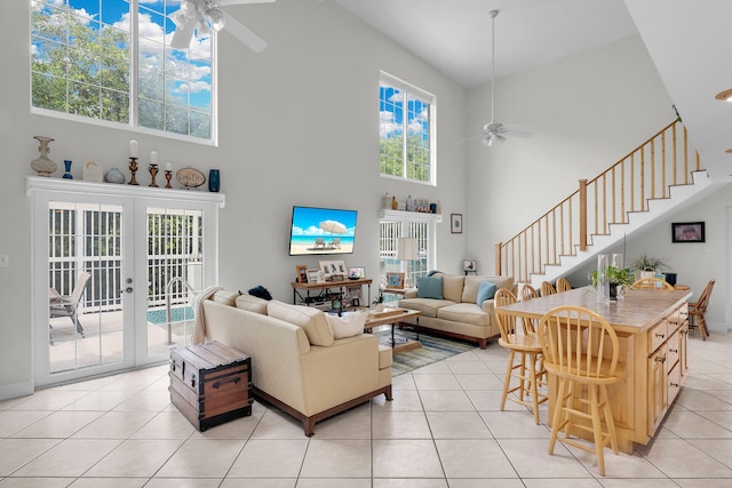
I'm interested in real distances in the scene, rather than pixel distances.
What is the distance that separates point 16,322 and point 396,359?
390cm

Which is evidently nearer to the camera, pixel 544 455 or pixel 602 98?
pixel 544 455

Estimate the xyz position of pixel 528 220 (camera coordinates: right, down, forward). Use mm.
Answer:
(3464, -510, 8219)

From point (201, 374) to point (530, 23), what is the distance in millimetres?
7150

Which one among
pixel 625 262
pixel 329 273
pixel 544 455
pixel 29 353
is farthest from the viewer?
pixel 625 262

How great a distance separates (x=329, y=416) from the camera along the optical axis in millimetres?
3178

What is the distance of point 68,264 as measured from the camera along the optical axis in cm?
392

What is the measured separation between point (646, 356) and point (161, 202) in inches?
189

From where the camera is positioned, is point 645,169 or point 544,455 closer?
point 544,455

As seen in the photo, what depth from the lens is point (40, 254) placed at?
12.3 feet

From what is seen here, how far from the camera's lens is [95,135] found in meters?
4.02

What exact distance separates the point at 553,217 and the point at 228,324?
6.72 metres

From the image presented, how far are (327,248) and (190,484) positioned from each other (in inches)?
161

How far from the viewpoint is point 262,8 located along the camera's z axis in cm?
529

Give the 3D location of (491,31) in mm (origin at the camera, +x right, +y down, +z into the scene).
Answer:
(2182, -3707, 6738)

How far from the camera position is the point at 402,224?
24.9 feet

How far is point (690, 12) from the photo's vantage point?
5.44 ft

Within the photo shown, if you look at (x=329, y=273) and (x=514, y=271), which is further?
(x=514, y=271)

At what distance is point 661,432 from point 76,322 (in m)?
5.36

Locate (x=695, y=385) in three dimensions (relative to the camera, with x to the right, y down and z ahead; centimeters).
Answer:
(330, 142, 387)

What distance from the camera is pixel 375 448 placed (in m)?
2.73

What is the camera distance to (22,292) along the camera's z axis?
3641 millimetres

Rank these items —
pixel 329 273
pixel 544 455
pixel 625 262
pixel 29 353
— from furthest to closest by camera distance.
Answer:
1. pixel 625 262
2. pixel 329 273
3. pixel 29 353
4. pixel 544 455
